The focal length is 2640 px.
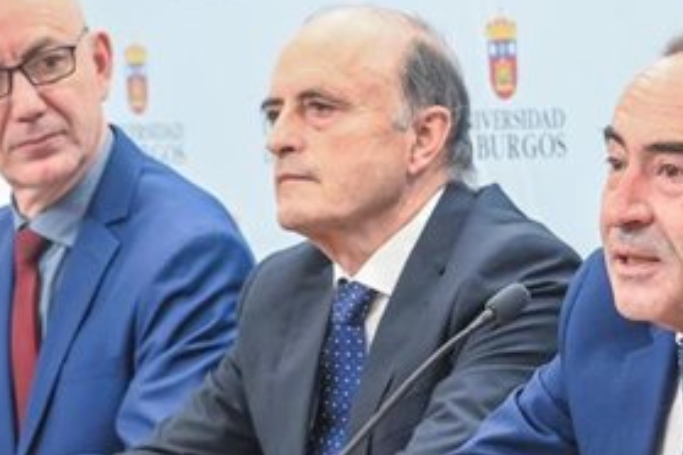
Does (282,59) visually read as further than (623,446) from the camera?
Yes

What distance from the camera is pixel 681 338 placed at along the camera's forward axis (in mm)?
2973

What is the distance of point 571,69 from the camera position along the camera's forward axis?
15.0 ft

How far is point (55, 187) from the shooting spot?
4266 millimetres

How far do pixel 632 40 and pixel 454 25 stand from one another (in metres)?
0.46

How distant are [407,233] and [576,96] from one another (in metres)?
0.99

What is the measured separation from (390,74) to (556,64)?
934 mm

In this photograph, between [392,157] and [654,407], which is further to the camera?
[392,157]

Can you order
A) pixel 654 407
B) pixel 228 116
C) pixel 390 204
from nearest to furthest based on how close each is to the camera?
pixel 654 407, pixel 390 204, pixel 228 116

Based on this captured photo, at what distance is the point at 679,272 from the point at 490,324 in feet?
1.71

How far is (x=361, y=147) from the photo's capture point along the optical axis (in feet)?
12.0

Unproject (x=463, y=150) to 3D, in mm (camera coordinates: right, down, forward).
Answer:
(173, -109, 3751)

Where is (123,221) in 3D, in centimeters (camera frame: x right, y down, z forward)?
(-35, -1, 422)

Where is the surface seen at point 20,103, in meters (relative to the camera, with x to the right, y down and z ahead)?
(-0.52, -0.20, 4.29)

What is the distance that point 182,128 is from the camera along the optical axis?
18.1 ft

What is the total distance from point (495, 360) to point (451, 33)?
4.80ft

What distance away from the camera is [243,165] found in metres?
5.36

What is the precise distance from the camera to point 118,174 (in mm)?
4258

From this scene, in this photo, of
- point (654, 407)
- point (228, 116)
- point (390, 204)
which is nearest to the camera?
point (654, 407)

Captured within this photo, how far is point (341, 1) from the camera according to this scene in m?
5.07

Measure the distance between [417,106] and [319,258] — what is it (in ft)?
0.84

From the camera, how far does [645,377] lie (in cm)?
300

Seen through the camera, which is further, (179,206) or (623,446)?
(179,206)
